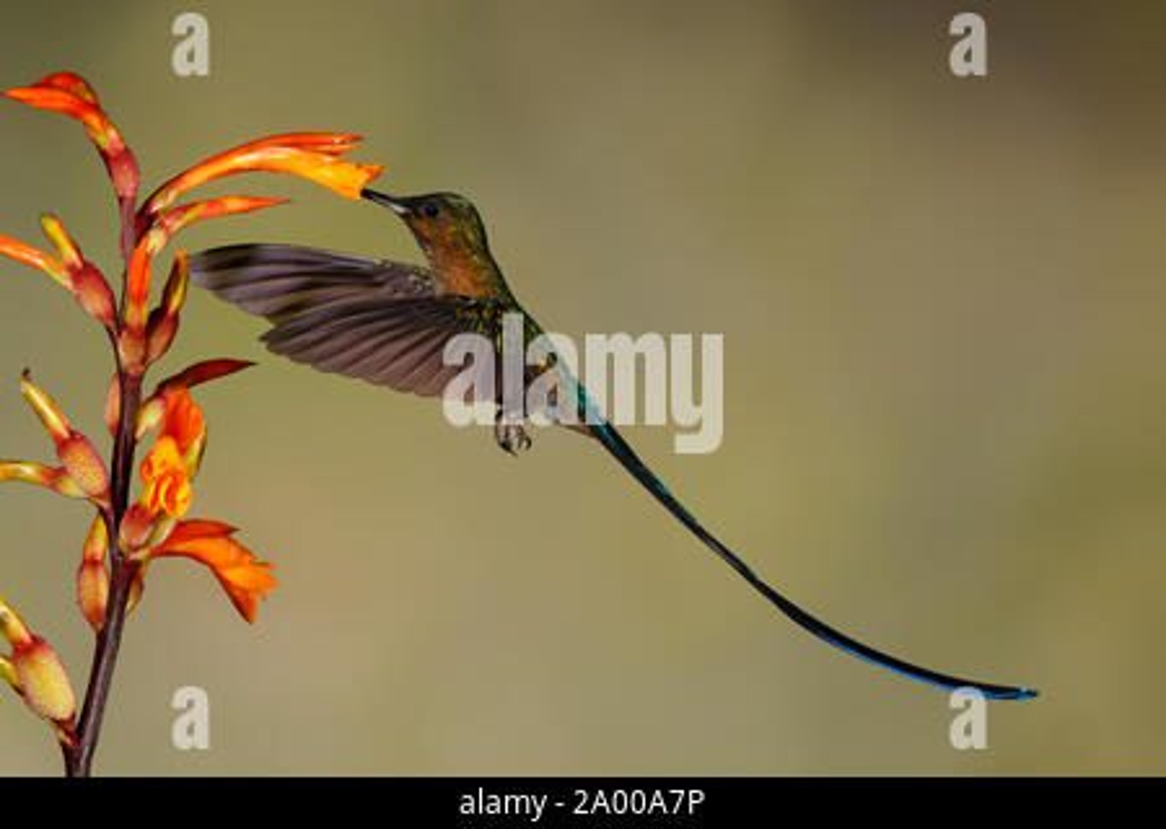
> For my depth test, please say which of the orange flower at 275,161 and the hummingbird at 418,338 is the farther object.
The hummingbird
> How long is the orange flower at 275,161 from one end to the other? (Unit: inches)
1.8 inches
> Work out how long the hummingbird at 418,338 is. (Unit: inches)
8.3 inches
